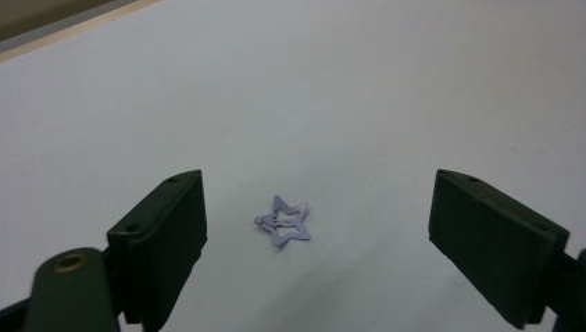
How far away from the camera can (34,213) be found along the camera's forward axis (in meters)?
0.199

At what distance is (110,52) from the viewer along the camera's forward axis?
1.093ft

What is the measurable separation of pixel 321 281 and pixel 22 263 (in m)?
0.175

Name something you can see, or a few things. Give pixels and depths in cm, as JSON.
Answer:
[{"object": "purple star clip", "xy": [286, 222], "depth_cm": 17.0}]

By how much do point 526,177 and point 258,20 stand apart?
291 millimetres

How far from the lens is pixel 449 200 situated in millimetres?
86

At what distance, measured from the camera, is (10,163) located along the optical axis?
234 millimetres

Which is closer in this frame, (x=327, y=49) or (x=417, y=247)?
(x=417, y=247)

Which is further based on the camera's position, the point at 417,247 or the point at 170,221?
the point at 417,247

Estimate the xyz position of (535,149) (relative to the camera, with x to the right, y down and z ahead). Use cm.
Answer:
(14.7, -1.0, 18.1)

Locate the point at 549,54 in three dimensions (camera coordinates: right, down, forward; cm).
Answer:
(19.9, -8.6, 23.2)

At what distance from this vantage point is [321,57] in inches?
10.67

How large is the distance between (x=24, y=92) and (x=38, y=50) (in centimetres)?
8.8

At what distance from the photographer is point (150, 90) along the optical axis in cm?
27.2

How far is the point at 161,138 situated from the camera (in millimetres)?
229

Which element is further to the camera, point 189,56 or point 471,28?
point 189,56

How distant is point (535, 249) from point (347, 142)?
0.145 meters

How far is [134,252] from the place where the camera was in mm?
63
